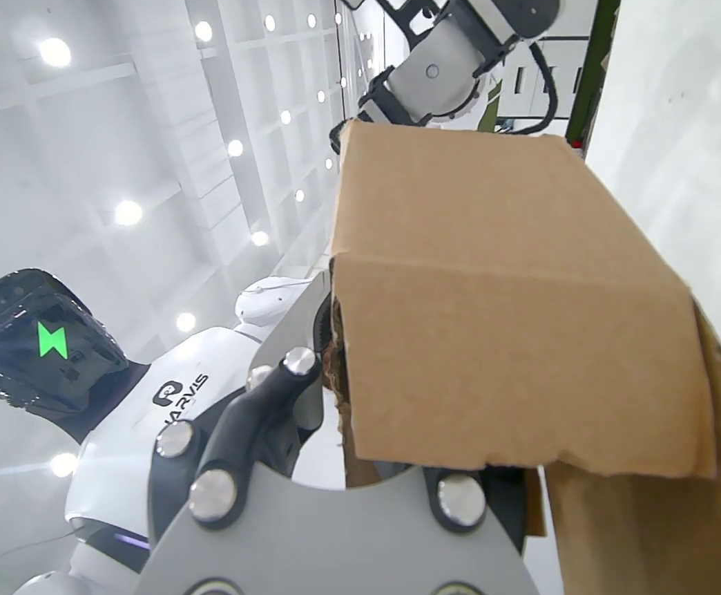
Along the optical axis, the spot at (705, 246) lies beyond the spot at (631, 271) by 0.194 metres.
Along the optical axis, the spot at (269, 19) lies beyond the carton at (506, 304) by 4.268 metres.
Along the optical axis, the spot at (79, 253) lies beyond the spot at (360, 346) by 3.050 metres.
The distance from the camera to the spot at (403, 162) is 0.090 metres.
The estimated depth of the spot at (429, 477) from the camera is 0.064 metres.
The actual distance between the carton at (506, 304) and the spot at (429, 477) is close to 0.036 metres.
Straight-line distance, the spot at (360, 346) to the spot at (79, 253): 4.194 metres.
